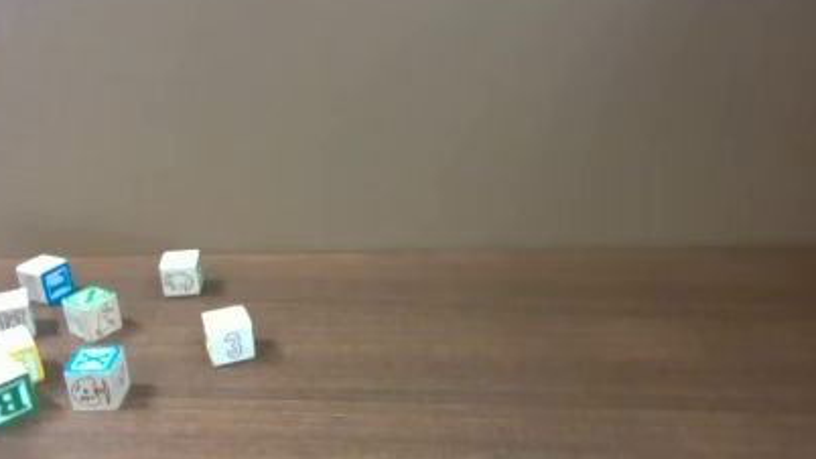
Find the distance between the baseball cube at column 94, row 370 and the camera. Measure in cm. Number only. 40.9
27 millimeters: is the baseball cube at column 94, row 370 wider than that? Yes
